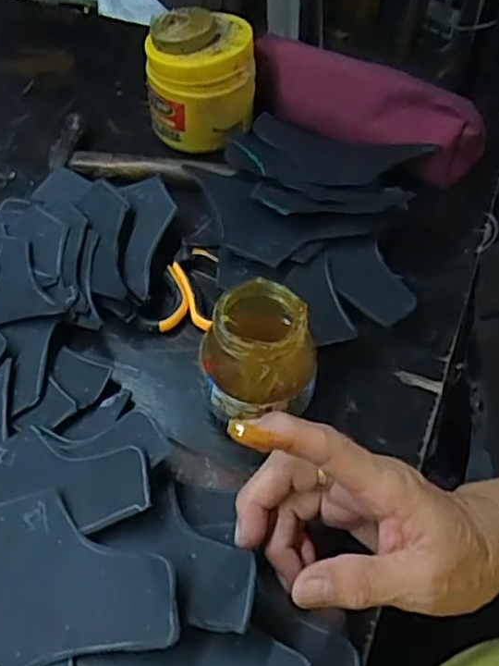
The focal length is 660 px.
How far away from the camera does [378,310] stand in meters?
0.47

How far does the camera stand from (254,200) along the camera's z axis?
1.604ft

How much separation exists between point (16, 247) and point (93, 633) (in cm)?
28.5

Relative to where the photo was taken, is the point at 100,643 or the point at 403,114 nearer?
the point at 100,643

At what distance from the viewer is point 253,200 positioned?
489 mm

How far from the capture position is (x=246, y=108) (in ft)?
1.84

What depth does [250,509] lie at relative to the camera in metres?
0.34

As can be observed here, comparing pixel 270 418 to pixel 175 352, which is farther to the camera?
pixel 175 352

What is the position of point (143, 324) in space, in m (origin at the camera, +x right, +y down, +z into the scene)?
(-0.075, -0.007, 0.466)

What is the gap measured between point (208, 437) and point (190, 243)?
153 millimetres

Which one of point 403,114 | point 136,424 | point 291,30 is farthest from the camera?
point 291,30

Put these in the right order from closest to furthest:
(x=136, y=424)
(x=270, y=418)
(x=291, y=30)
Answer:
(x=270, y=418)
(x=136, y=424)
(x=291, y=30)

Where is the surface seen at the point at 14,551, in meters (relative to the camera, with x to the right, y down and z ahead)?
(-0.120, 0.111, 0.340)

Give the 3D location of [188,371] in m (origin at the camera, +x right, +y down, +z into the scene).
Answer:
(-0.043, 0.026, 0.457)

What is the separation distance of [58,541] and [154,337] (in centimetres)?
16.6

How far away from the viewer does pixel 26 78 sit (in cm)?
66.3

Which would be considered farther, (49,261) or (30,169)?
(30,169)

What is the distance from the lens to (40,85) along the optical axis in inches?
25.97

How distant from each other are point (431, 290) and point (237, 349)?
0.20m

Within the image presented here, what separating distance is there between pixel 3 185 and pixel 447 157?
1.256 ft

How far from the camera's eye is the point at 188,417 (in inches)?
17.17

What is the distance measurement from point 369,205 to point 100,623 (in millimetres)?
326

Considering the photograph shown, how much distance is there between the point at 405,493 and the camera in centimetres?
32.6
